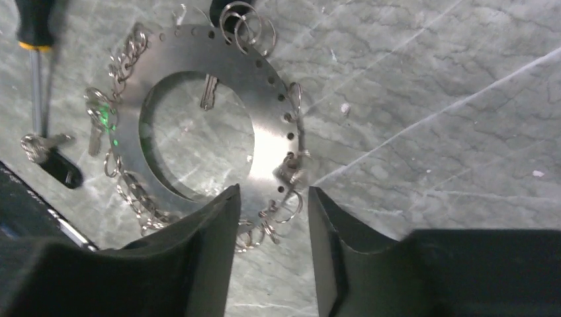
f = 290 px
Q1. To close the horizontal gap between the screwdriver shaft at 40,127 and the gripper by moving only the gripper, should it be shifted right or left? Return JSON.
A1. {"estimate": "left"}

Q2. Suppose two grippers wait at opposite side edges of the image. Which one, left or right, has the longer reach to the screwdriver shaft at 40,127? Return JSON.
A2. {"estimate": "right"}

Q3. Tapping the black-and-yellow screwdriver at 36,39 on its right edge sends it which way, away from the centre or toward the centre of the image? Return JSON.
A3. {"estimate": "away from the centre"}

